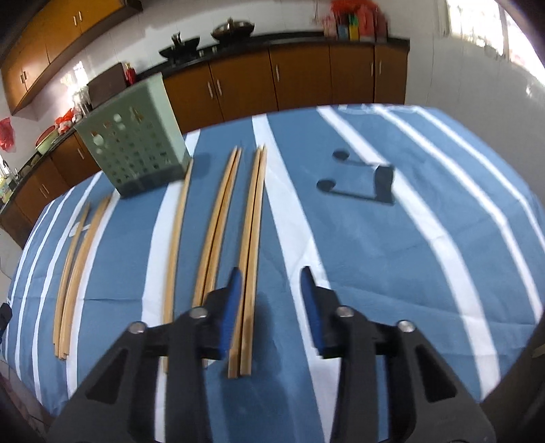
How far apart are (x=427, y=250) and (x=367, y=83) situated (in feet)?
5.344

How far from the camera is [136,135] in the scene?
202mm

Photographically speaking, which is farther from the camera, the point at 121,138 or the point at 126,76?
the point at 126,76

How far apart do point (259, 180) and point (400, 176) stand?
0.545 feet

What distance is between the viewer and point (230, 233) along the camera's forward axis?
0.624 ft

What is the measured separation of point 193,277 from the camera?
16.4 centimetres

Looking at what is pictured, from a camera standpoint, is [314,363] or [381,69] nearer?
[314,363]

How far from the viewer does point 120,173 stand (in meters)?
0.235

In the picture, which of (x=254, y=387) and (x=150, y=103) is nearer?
(x=254, y=387)

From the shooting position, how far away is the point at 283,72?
110.1cm

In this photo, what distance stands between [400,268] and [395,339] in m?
0.097

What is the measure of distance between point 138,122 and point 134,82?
5.817 ft

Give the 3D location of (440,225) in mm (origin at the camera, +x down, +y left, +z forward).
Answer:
(3, -168, 158)

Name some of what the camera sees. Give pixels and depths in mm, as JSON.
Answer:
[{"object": "single stick", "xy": [177, 238], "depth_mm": 191}]

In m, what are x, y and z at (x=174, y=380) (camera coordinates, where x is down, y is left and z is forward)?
(0.044, 0.027, 0.041)

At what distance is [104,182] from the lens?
32.4 centimetres

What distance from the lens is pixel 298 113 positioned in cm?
36.2

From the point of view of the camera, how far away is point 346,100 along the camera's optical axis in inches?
51.79
